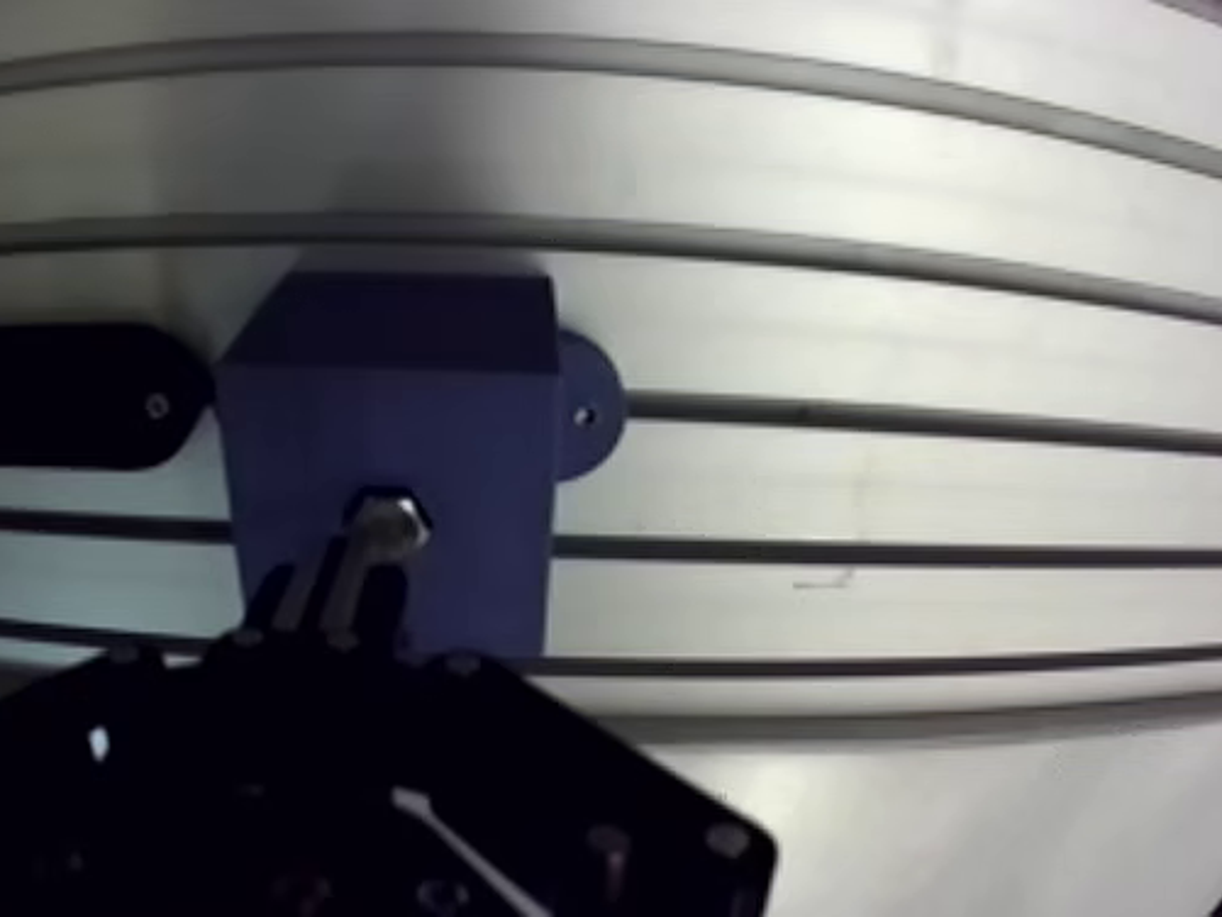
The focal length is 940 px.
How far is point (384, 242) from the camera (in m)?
0.251
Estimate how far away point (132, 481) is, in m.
0.288
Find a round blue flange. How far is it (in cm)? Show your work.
Pixel: (591, 384)
Edge pixels: (592, 345), (592, 467)
Span in the image = 467 − 345 = 122 px
Physical span ≈ 3.5 cm
Distance from the camera = focal length × physical span / span in the image = 940 × 3.5 / 122 = 27.0 cm
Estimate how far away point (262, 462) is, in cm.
20.3
